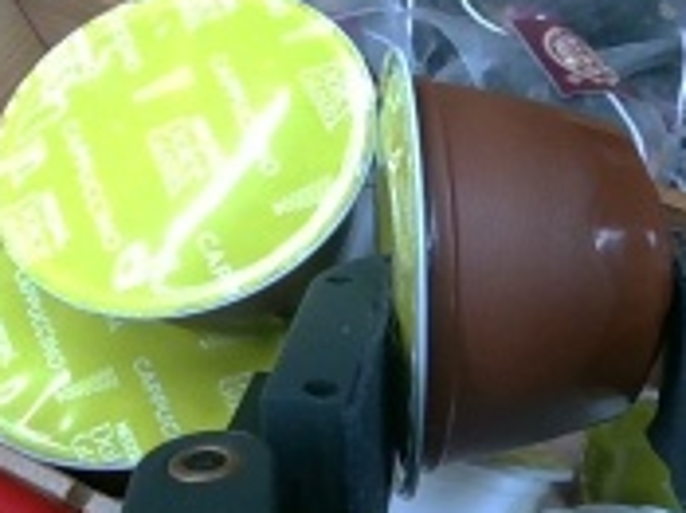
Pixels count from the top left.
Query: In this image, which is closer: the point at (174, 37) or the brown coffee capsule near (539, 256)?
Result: The brown coffee capsule near (539, 256)
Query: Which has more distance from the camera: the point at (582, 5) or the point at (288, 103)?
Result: The point at (582, 5)
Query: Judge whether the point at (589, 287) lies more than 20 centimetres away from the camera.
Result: No
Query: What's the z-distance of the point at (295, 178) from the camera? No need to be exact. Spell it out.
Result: Twelve centimetres
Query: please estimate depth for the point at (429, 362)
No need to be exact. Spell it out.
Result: Eight centimetres
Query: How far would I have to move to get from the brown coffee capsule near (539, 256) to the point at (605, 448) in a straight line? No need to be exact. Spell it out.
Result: Five centimetres
